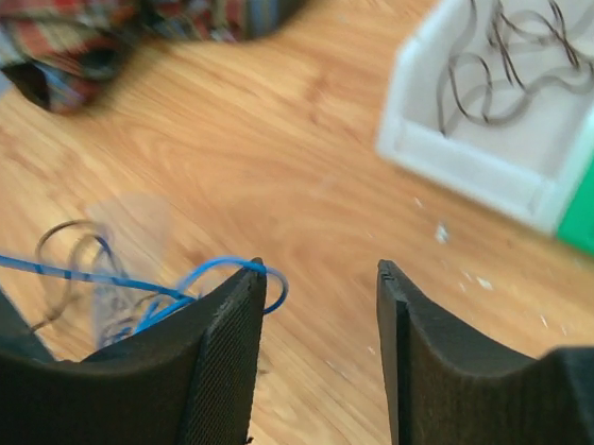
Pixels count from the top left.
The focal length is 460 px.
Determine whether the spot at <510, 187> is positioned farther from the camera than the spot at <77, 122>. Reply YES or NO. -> NO
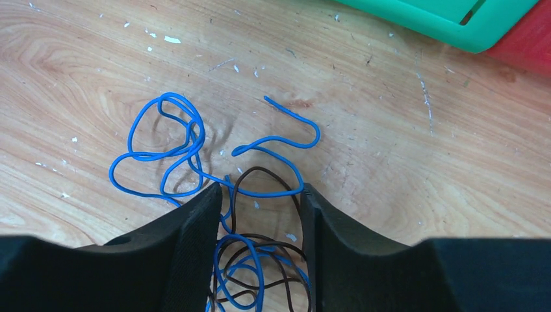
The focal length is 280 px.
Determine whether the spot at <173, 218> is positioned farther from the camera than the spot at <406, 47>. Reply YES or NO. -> NO
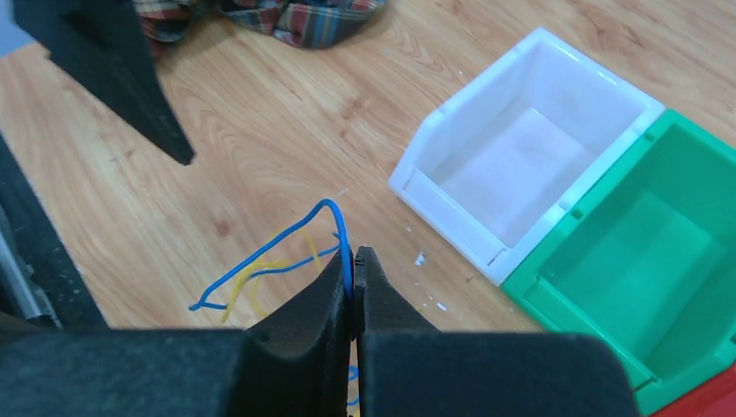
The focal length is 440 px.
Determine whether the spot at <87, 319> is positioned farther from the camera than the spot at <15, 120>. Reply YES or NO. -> NO
